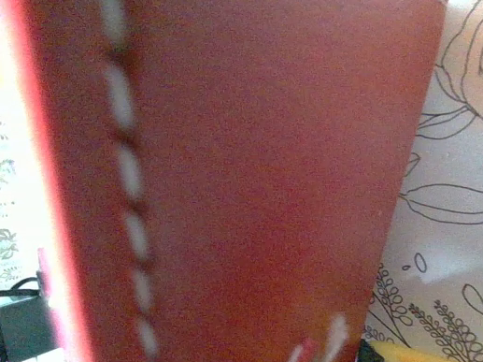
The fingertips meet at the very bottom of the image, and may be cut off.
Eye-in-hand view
| claw tip to the red cover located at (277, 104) distance | 7.0 cm |
